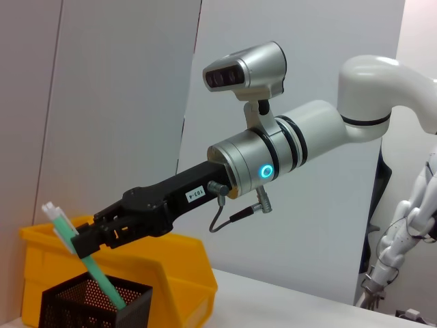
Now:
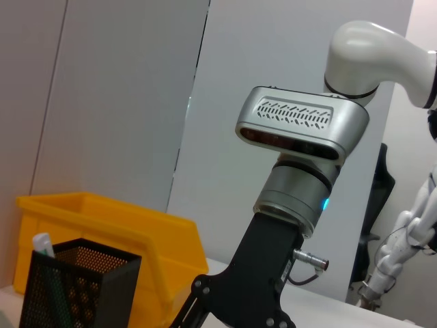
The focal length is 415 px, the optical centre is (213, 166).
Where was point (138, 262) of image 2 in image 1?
[149, 292]
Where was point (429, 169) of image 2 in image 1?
[425, 158]
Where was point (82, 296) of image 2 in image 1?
out of view
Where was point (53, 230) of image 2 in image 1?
[59, 261]
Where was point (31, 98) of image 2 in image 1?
[27, 127]
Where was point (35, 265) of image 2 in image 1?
[46, 307]
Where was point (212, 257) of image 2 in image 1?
[218, 268]
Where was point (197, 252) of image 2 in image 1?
[205, 270]
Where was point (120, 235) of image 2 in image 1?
[128, 263]
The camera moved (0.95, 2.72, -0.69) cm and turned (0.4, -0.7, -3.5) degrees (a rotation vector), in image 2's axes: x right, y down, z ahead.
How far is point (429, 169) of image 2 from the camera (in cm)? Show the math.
Same point in image 1: (425, 158)
Lens distortion: small
Corrected for the turn = (425, 158) rotated by (-0.4, 0.7, 3.5) degrees = (431, 174)
Shift in y = 174 - 169 = 5 px, too small to triangulate
Depth ~ 250.9 cm
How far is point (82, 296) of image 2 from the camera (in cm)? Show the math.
Same point in image 1: out of view, so can't triangulate
Depth ~ 34.6 cm
